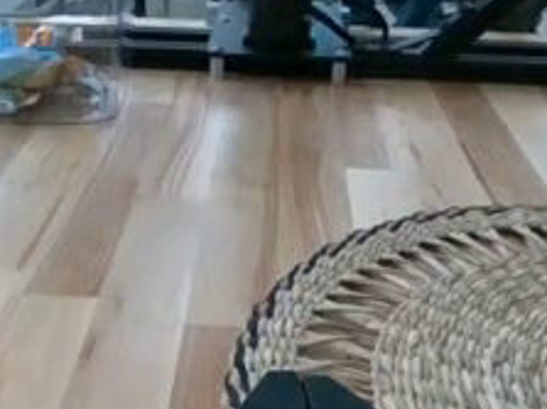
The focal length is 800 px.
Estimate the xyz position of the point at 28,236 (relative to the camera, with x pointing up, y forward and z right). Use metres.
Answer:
(-0.018, 0.443, -0.139)

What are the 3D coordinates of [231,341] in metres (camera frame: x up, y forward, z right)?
(-0.064, 0.364, -0.020)

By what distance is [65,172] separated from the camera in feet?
1.722

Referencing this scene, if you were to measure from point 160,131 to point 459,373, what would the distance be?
12.93 inches

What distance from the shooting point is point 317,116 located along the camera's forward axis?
640mm

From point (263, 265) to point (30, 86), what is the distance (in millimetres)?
275

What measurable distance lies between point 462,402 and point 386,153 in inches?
10.92

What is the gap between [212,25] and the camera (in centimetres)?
77.3

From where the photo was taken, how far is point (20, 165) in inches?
20.85

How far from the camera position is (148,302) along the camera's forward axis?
390 millimetres

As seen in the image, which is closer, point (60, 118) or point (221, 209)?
point (221, 209)

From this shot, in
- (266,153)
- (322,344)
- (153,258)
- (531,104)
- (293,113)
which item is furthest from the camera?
(531,104)

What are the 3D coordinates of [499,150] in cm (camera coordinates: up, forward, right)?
(3.8, 59.3, 16.4)

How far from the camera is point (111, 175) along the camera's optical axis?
1.721 ft

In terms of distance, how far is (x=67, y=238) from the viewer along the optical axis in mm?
443

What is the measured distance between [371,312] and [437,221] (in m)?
0.110

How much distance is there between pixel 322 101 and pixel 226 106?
80 millimetres

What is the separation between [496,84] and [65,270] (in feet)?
1.556

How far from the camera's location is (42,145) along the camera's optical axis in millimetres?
562

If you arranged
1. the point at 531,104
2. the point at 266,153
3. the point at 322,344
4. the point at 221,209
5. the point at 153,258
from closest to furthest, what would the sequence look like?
the point at 322,344 < the point at 153,258 < the point at 221,209 < the point at 266,153 < the point at 531,104

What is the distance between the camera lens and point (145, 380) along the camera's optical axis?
336mm

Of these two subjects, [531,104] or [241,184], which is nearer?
[241,184]

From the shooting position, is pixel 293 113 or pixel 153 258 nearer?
pixel 153 258
